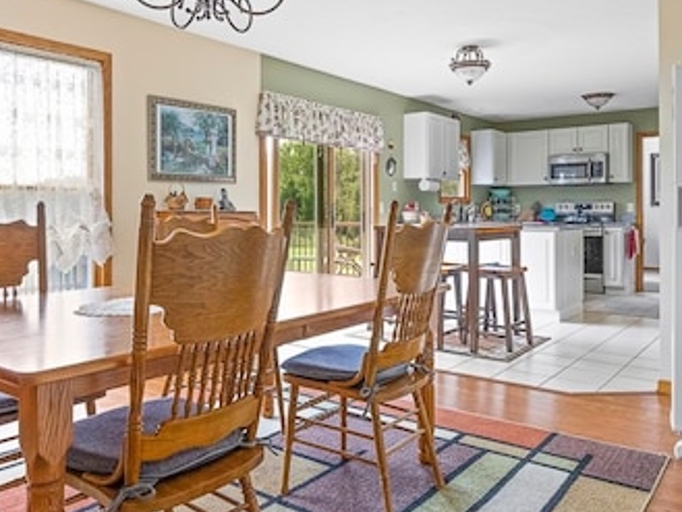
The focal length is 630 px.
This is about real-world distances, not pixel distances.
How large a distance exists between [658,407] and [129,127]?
3.53 meters

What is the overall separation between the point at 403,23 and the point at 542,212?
496cm

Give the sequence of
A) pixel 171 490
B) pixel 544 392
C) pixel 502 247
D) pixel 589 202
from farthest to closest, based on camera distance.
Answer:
pixel 589 202 > pixel 502 247 > pixel 544 392 > pixel 171 490

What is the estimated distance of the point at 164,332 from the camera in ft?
5.18

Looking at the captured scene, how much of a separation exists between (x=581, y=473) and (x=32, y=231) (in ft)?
7.74

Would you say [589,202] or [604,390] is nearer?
[604,390]

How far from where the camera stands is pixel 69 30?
3.69m

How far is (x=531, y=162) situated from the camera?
8.66 m

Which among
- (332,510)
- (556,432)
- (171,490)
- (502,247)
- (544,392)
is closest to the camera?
(171,490)

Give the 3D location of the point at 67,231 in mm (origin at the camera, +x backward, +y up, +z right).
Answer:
(-3744, 156, -1678)

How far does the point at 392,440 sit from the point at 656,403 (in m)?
1.63

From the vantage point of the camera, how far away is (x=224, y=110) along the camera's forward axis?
4719 millimetres

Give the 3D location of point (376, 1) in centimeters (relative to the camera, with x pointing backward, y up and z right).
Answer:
(-385, 160, 22)

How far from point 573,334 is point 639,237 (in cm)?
308

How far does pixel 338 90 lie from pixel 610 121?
4.14 metres

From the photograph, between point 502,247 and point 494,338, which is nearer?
point 494,338

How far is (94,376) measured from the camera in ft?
4.44

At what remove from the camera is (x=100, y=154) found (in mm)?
3910

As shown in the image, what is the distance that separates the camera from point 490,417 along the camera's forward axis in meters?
3.23

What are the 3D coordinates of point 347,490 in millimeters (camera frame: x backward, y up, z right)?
(-2371, -856, 17)

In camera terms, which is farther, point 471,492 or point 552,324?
point 552,324

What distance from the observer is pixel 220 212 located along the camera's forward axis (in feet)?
14.5

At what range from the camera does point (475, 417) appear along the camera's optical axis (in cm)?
322
